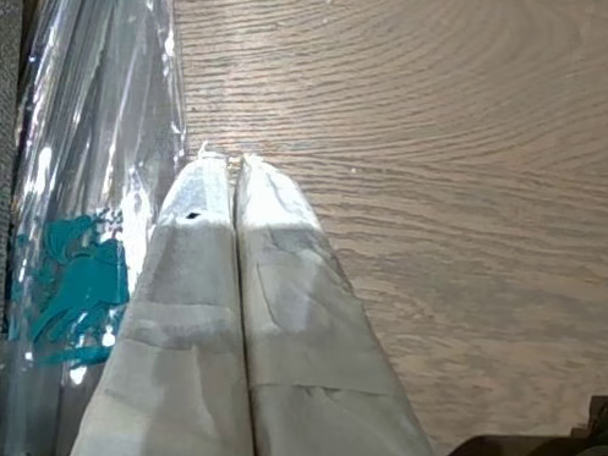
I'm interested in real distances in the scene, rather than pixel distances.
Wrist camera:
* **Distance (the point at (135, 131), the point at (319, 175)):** 0.15m
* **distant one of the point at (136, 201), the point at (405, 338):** the point at (405, 338)
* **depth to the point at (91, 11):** 0.58m
